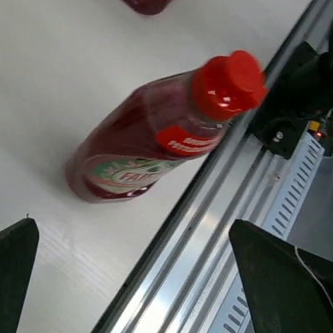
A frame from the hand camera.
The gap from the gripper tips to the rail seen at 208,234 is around 230 millimetres.
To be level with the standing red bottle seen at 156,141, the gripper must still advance 60 millimetres.
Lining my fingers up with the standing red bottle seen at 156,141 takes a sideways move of 11 millimetres right.
